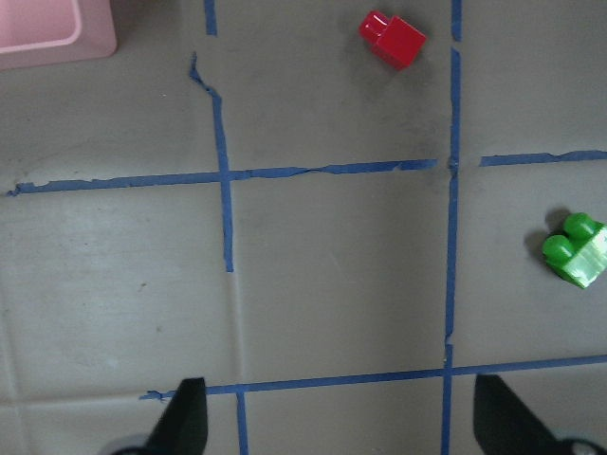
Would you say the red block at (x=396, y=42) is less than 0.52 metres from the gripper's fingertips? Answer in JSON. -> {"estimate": true}
